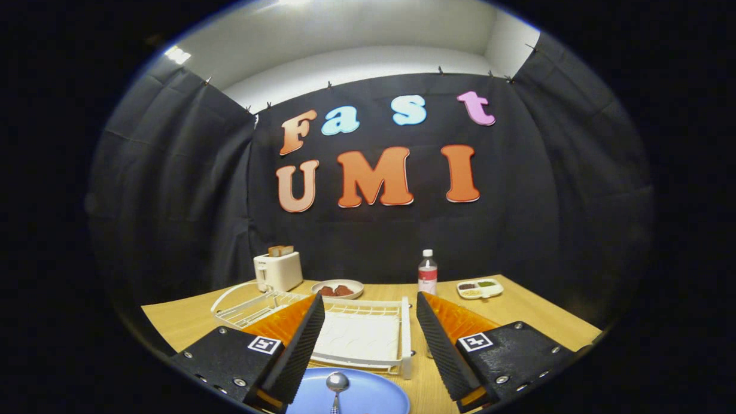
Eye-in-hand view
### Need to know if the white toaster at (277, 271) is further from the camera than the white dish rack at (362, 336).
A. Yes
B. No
A

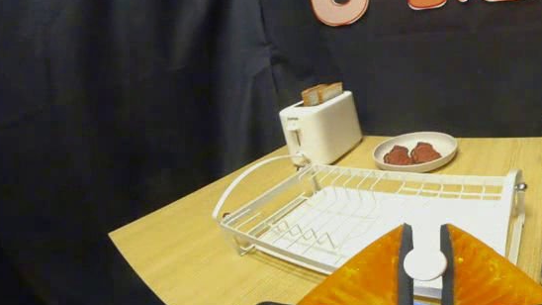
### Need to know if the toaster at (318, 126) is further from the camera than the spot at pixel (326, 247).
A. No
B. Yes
B

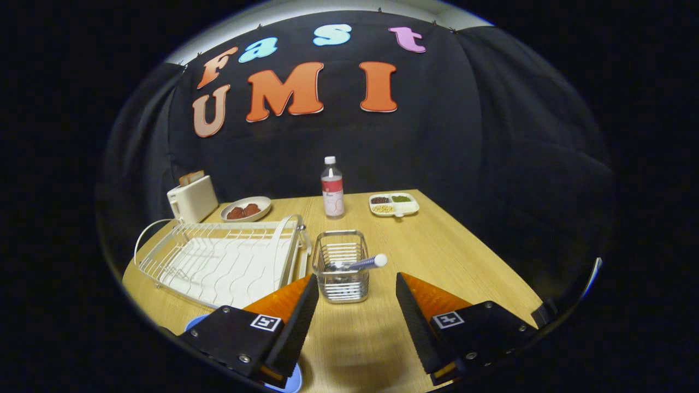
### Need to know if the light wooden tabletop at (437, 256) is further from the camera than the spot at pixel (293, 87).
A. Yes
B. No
B

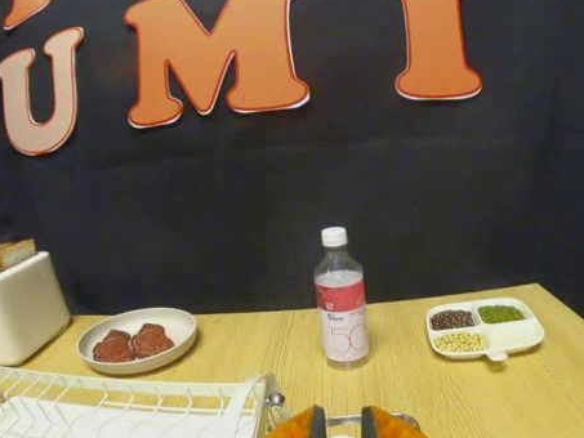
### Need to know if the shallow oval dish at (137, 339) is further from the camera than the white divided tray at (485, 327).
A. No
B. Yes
B

